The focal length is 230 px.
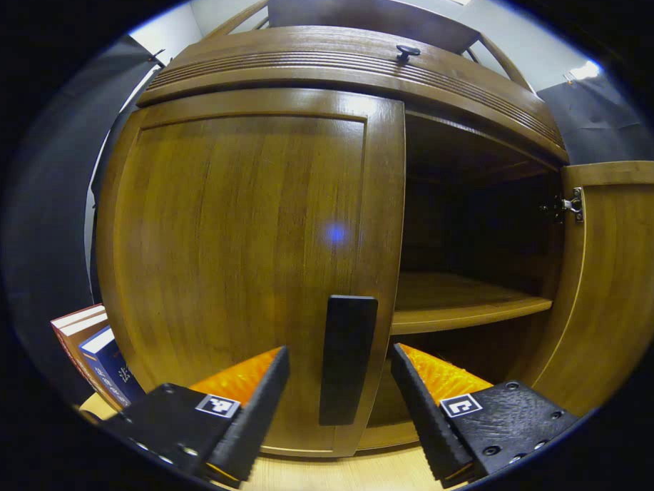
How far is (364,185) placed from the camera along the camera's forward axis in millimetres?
149

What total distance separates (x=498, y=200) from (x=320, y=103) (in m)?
0.368

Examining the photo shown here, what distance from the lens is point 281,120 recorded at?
141 millimetres

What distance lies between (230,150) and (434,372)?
20.3 cm

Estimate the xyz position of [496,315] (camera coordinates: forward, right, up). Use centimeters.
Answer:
(17.8, 17.4, -8.3)

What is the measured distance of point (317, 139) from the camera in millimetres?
144

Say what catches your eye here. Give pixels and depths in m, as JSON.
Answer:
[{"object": "dark vertical handle", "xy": [345, 357], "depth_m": 0.136}]

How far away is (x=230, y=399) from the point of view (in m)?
0.073

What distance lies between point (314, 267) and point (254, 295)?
0.159 ft

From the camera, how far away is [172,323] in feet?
0.481

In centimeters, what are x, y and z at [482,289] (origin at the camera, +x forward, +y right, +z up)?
(28.6, 23.8, -7.6)

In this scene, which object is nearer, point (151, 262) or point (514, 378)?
point (151, 262)

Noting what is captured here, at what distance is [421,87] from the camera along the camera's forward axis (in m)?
0.143

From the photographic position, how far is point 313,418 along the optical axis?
0.526 feet

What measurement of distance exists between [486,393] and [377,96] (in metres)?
0.226

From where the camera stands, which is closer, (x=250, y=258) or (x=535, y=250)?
(x=250, y=258)

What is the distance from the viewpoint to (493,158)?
0.213 meters

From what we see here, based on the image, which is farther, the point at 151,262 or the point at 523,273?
the point at 523,273
